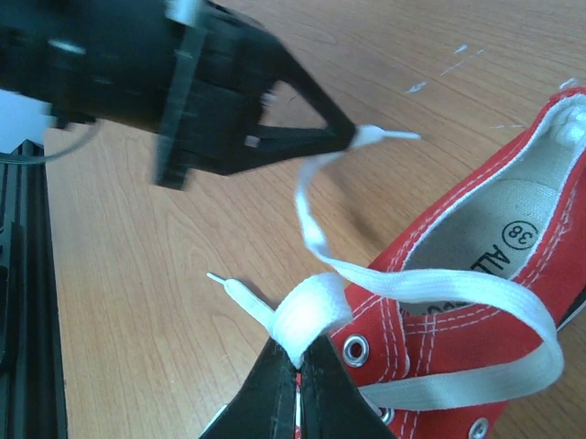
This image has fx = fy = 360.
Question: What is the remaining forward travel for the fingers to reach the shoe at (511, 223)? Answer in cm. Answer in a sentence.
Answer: Only counting the approach direction, the shoe at (511, 223) is forward of the fingertip plane by 5.5 centimetres.

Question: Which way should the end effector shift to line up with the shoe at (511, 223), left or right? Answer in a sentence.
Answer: Relative to the end effector, the shoe at (511, 223) falls on the right.

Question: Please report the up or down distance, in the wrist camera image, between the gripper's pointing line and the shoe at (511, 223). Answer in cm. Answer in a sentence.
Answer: According to the wrist camera, the shoe at (511, 223) sits relative to the claw's center line at 1.0 centimetres up.

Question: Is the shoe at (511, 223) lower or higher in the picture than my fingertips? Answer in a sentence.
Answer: In the picture, the shoe at (511, 223) appears higher than the fingertips.

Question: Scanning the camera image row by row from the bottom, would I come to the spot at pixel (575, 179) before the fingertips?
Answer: No.

